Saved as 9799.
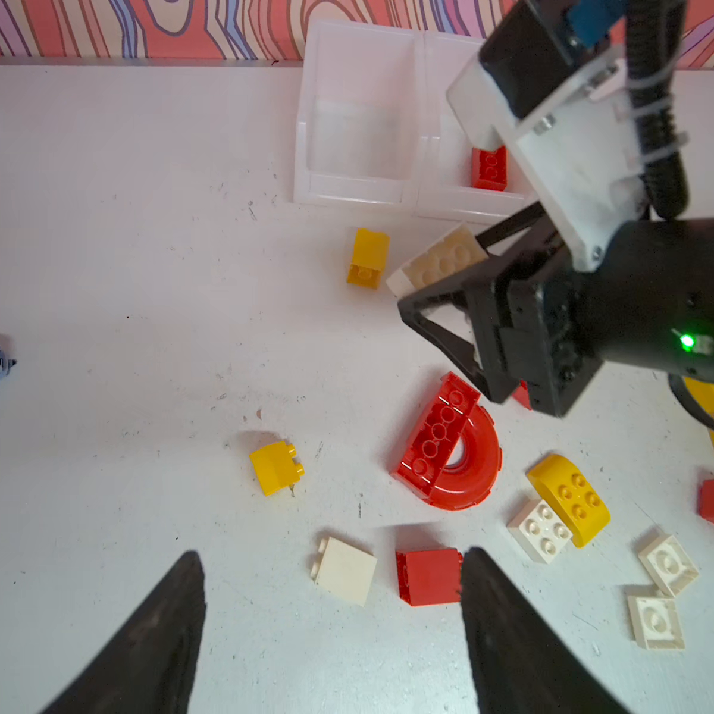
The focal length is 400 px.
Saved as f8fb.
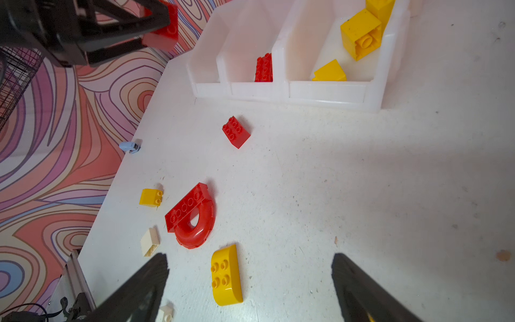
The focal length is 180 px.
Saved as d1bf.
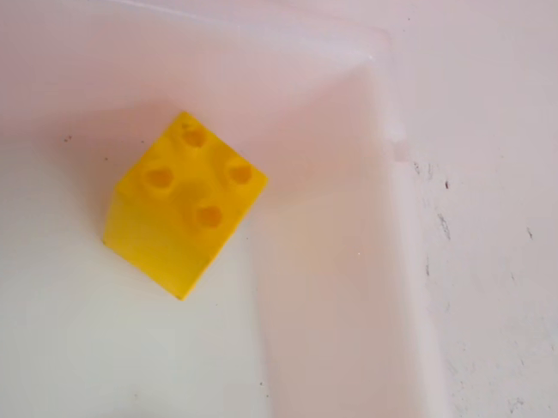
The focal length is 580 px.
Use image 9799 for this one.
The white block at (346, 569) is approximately 4.4 centimetres in width.
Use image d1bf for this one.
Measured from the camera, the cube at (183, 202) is 16.5 centimetres away.
